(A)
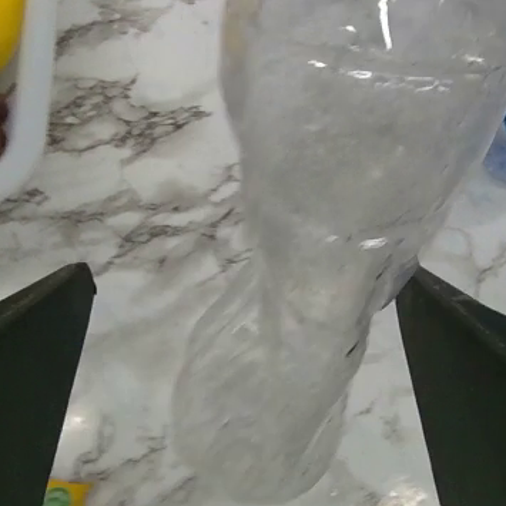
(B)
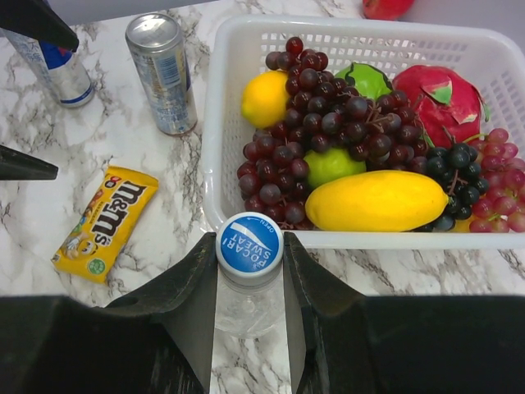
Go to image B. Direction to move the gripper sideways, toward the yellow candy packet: left.
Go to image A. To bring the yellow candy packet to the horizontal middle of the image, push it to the right.
